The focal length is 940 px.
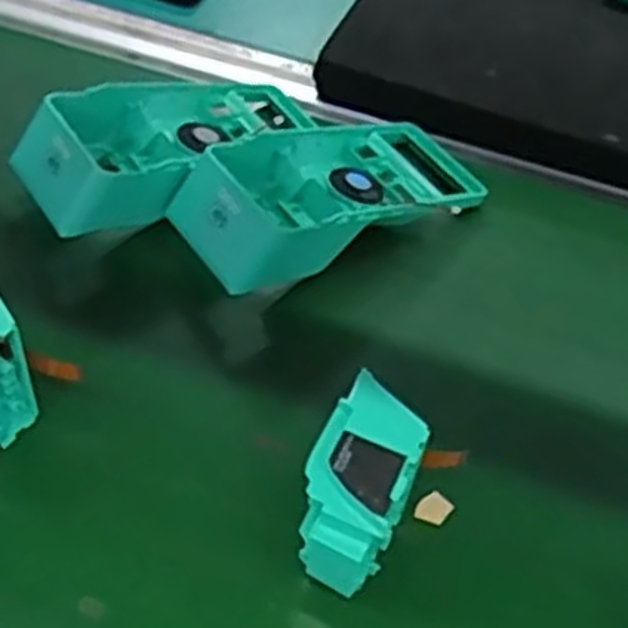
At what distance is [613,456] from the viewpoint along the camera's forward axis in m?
0.487

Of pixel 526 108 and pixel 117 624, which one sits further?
pixel 526 108

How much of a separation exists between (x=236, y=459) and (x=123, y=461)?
55 mm

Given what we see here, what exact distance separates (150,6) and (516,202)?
12.06 inches

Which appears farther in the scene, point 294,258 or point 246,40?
point 246,40

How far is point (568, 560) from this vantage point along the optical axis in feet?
1.449

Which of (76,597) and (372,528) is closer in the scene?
(372,528)

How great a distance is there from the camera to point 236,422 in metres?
0.471

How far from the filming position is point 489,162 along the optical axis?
62.5 centimetres

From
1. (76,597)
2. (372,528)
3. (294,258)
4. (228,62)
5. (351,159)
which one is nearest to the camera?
(372,528)

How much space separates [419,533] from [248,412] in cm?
10.6

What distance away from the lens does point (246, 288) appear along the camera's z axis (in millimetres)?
510

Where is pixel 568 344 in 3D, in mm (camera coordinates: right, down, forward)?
(146, 18, 540)

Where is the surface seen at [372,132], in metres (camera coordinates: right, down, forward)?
(0.037, -0.115, 0.607)

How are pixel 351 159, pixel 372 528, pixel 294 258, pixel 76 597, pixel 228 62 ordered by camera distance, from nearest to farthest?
pixel 372 528 < pixel 76 597 < pixel 294 258 < pixel 351 159 < pixel 228 62

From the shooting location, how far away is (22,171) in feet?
1.759

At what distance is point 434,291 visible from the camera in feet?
1.801

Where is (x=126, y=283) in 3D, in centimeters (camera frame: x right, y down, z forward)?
(-10.5, -1.7, 52.4)

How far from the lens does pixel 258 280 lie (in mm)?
509

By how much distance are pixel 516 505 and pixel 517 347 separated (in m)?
0.108

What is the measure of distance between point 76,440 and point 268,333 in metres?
0.121

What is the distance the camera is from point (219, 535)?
0.425 metres

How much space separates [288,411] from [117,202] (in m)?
0.153
